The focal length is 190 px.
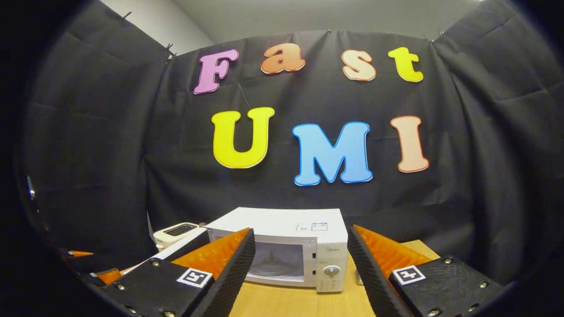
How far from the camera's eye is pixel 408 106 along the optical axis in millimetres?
717

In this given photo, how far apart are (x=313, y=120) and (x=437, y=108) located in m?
0.659

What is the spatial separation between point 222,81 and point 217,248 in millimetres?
1002

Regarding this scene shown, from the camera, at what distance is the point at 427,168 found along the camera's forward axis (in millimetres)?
670

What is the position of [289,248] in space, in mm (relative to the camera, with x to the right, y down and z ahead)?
(19, 339, 554)

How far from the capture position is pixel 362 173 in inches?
29.40

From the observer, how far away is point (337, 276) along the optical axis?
0.394 metres

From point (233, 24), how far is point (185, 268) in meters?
2.681

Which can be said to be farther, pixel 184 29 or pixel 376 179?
pixel 184 29

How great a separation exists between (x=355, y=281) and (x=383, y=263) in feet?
1.792

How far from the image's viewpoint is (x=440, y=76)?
652 millimetres

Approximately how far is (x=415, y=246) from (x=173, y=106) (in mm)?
1505

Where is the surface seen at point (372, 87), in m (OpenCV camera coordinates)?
(0.431, -0.391, 0.760)

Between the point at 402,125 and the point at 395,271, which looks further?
the point at 402,125

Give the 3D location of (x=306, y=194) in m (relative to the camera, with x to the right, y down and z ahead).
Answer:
(0.102, 0.179, 0.784)

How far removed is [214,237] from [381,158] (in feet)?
2.419

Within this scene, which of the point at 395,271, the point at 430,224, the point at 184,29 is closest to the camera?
the point at 395,271

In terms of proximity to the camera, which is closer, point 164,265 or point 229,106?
point 164,265

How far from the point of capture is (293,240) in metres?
0.439

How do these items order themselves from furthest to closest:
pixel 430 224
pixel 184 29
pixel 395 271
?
pixel 184 29, pixel 430 224, pixel 395 271

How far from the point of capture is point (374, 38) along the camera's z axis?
768mm

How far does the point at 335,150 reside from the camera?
77.6 cm

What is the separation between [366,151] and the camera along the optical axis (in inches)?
29.56
